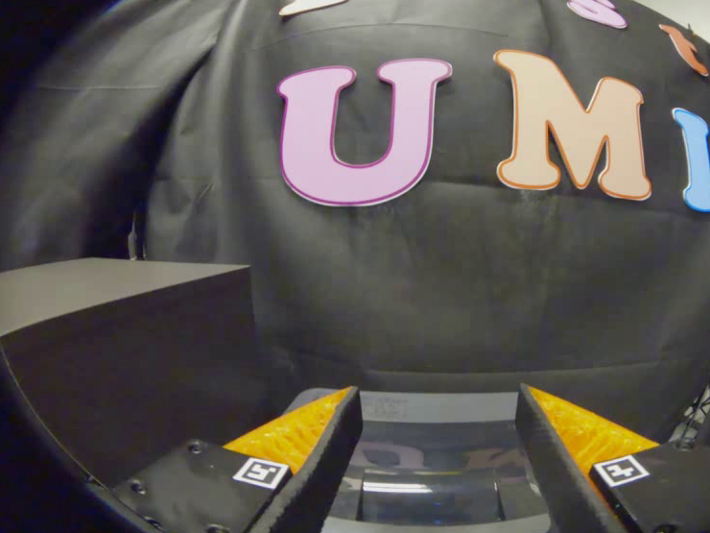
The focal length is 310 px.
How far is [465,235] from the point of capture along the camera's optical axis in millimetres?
487

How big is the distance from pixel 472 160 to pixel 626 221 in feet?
1.06

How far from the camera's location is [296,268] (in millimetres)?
579

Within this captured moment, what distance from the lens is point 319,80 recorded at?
498 mm

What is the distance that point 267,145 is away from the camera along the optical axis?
55.5 centimetres

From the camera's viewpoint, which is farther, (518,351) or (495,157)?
(518,351)

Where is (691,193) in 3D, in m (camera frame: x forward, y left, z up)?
(0.358, -0.690, 0.198)

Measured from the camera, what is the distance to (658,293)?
0.41 m

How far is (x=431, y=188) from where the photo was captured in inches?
19.07

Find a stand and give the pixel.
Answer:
[702, 409]

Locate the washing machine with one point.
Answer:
(439, 481)

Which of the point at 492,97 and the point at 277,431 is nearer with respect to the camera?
the point at 277,431

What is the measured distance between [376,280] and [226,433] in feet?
1.21

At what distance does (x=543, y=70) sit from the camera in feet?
1.23

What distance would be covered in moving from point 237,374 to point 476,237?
0.42m

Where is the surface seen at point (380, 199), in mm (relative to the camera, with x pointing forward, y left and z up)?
(509, -38, 127)

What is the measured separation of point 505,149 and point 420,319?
1.196ft

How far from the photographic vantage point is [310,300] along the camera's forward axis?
58.3 centimetres

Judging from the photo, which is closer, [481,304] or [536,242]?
[536,242]
